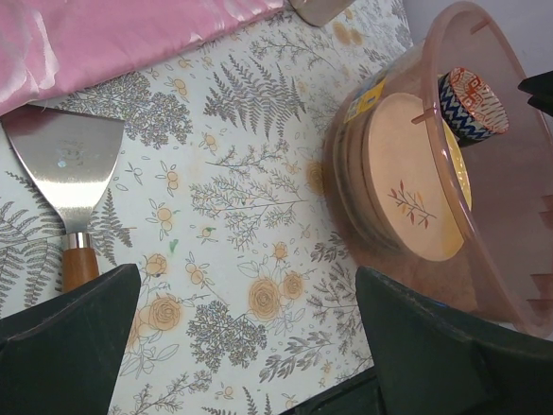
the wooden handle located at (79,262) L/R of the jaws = left
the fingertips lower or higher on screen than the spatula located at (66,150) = lower
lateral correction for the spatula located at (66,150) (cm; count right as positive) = -13.5
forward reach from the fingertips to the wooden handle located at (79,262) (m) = 0.060
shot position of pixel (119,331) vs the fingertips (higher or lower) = lower
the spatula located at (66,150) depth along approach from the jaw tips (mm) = 138
